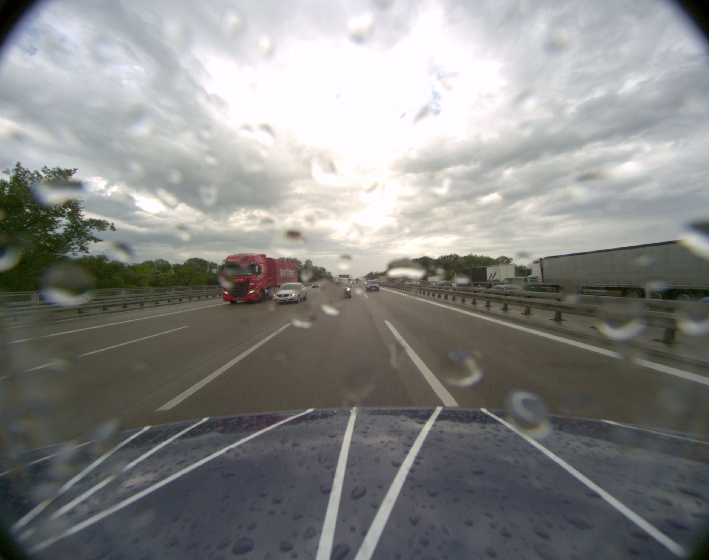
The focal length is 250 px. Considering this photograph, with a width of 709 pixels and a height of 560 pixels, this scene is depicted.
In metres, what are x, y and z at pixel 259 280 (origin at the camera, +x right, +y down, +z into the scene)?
(-7.26, -0.20, 18.67)

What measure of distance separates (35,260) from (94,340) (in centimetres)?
2397

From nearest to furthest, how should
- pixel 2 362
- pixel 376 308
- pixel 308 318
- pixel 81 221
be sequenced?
pixel 2 362 → pixel 308 318 → pixel 376 308 → pixel 81 221

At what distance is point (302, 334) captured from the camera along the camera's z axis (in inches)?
307

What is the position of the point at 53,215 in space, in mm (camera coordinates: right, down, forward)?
(-26521, -5928, 21835)

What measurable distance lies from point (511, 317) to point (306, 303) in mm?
13098

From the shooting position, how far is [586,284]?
20.8m

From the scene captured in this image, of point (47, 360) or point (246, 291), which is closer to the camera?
point (47, 360)

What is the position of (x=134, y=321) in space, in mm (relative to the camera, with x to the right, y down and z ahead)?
(-10483, 1835, 11773)

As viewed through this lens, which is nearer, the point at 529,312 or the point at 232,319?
the point at 529,312

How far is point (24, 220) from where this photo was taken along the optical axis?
734 inches

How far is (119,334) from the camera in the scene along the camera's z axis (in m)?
8.71

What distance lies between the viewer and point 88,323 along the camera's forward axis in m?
11.5

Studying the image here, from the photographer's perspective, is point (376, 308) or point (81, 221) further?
point (81, 221)

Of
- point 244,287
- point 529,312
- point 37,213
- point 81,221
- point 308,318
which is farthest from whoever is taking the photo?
point 81,221

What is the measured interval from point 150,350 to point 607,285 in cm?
2760

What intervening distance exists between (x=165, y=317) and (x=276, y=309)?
18.0ft

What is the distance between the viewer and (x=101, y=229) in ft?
78.2

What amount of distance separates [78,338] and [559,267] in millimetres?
32448

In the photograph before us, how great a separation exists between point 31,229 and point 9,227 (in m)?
1.41

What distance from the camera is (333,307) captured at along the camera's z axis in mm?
14834

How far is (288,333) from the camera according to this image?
8.02 meters

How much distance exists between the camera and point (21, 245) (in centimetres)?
1882
